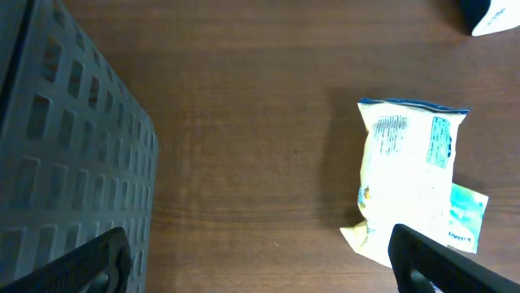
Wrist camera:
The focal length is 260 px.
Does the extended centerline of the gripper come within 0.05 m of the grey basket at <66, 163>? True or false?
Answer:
false
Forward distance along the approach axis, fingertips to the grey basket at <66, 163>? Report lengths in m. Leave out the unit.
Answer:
0.08
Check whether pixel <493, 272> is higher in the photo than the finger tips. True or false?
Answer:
false
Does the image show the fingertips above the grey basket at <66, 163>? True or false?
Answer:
false
